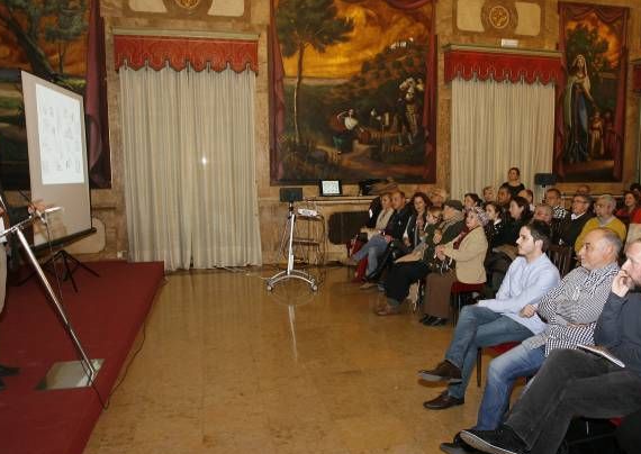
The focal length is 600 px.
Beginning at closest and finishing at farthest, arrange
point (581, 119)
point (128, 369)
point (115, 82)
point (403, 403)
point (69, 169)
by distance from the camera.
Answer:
point (403, 403) → point (128, 369) → point (69, 169) → point (115, 82) → point (581, 119)

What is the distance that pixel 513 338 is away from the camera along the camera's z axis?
3.94 m

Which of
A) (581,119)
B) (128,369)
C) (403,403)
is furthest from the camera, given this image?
(581,119)

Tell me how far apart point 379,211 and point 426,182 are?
2029 millimetres

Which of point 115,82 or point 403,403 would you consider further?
point 115,82

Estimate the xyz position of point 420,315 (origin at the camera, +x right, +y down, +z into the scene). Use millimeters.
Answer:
(1125, 997, 6656)

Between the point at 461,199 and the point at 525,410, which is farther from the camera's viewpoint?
the point at 461,199

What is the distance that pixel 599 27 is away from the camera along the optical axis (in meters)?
11.3

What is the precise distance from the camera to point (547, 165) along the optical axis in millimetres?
11217

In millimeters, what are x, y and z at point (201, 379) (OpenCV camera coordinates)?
(-942, 1221, 4846)

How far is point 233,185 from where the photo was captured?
10.1 meters

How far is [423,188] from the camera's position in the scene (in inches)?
424

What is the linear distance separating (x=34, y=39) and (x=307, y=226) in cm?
498

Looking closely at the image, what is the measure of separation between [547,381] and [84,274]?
6992 millimetres

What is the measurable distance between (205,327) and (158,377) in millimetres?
1478

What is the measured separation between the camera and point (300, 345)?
564 centimetres

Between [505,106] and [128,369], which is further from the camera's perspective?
[505,106]

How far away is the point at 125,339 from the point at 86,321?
743mm

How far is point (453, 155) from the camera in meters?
10.8

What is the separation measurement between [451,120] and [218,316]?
6.04 metres

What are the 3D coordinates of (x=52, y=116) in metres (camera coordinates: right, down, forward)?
(-2.89, -1.19, 6.79)

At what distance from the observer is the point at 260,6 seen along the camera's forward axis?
9.94m

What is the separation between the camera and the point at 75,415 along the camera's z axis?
3.65 meters
